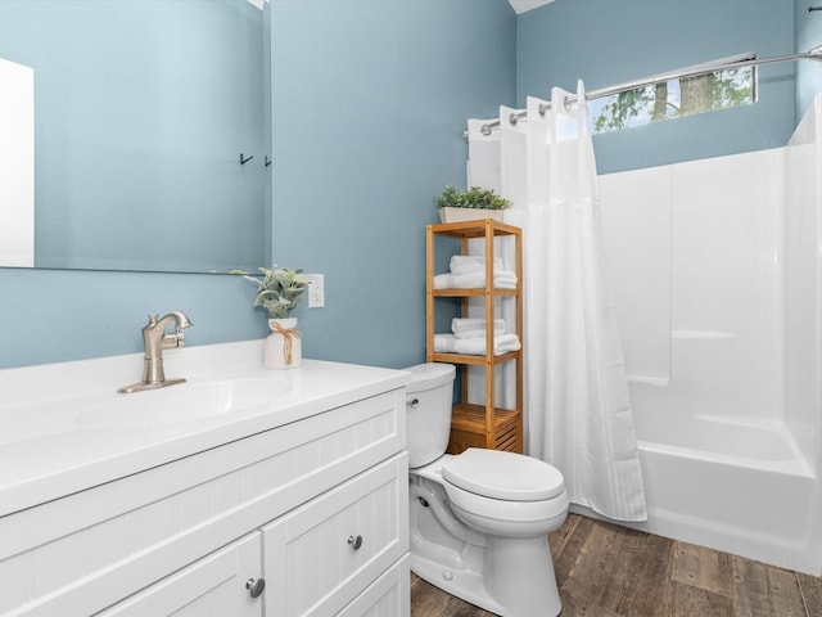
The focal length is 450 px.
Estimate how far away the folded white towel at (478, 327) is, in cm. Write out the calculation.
Opposite edges: (451, 328), (506, 328)
Real size ≈ 24.7 cm
Size in pixels = 506 − 451 = 55 px
Depth = focal length × real size / size in pixels = 450 × 24.7 / 55 = 202.1 cm
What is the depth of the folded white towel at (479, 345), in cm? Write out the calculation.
Opposite edges: (434, 344), (520, 344)
Real size ≈ 38.1 cm
Size in pixels = 520 − 434 = 86 px
Depth = focal length × real size / size in pixels = 450 × 38.1 / 86 = 199.4 cm
